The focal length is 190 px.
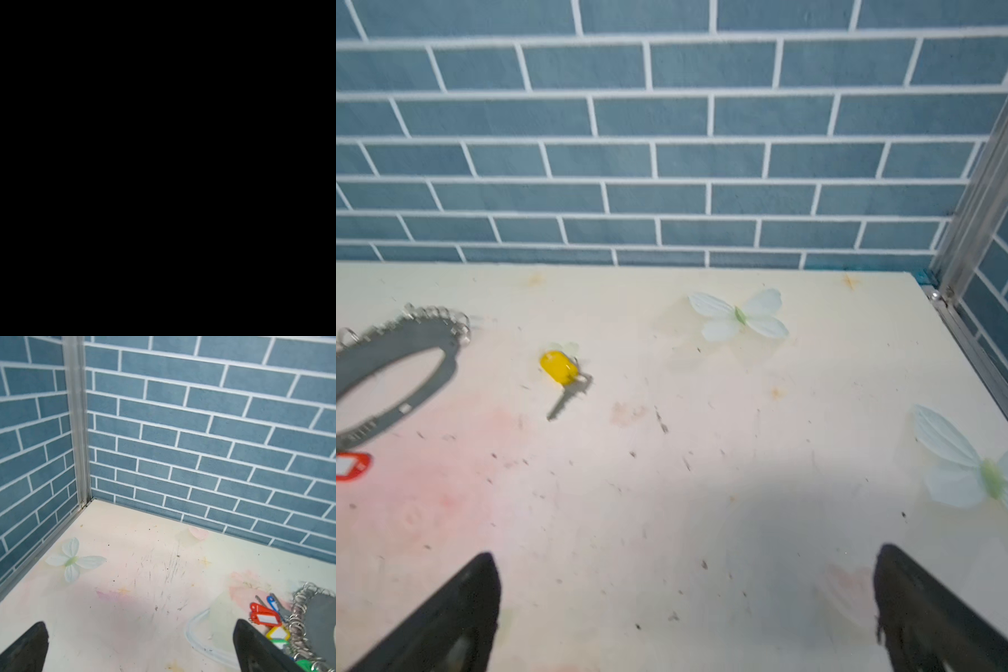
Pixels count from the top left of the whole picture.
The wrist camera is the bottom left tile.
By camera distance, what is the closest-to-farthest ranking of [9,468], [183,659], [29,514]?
1. [183,659]
2. [9,468]
3. [29,514]

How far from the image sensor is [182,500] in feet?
1.801

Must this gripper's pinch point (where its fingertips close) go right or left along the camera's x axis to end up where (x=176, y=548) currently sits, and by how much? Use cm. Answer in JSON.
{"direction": "right", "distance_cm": 3.3}

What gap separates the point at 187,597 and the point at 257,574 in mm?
184

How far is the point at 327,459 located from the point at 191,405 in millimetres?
294

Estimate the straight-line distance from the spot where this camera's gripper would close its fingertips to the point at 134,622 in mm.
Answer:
240

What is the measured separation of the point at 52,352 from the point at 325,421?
0.539 meters

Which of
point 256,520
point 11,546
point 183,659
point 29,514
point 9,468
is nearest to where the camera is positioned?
point 183,659

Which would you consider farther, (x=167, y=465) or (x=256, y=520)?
(x=256, y=520)

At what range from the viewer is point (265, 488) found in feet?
1.629

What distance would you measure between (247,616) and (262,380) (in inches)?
15.87

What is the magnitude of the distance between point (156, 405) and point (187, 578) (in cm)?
35.8

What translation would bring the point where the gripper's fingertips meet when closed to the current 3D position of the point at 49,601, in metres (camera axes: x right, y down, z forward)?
(-0.185, 0.096, 0.193)

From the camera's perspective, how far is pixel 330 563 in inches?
22.45

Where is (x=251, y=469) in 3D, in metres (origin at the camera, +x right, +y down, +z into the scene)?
(0.189, -0.071, 0.482)

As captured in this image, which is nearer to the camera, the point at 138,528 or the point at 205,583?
the point at 205,583

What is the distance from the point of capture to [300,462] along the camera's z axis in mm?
458

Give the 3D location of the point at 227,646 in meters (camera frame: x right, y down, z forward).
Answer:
(0.092, 0.209, 0.299)

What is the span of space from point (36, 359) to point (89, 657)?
1.565ft

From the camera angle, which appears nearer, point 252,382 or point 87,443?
point 252,382

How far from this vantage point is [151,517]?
53.0 centimetres

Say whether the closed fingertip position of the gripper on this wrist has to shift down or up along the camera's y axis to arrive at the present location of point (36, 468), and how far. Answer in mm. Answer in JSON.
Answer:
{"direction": "up", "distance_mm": 130}

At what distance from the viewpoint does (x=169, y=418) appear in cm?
44.9

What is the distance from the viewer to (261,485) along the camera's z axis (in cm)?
49.5

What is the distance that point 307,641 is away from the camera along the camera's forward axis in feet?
1.122

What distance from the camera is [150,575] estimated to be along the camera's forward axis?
0.370 meters

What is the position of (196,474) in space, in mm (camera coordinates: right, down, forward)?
(68, -67, 507)
